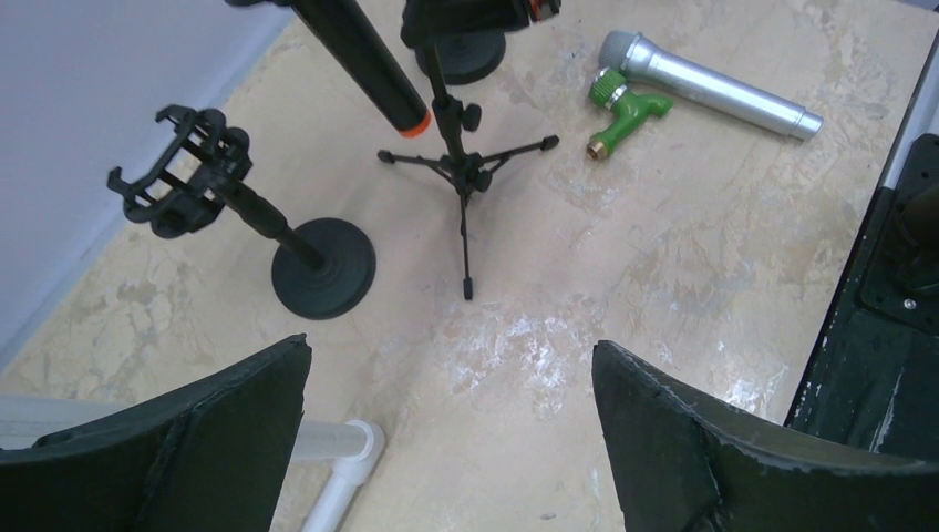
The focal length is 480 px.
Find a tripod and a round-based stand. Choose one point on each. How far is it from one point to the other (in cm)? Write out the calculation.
Tripod: pixel (457, 166), depth: about 43.5 cm
Round-based stand: pixel (321, 293), depth: about 47.9 cm
Offset in the image plane: about 18.2 cm
Depth offset = 47.9 - 43.5 = 4.4 cm
Straight-line distance = sqrt(offset in the image plane^2 + depth offset^2) = sqrt(18.2^2 + 4.4^2) = 18.7 cm
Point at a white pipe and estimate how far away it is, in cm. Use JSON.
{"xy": [353, 468], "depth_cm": 40.0}
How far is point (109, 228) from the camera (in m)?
0.55
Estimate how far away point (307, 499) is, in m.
0.43
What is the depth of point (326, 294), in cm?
47.9
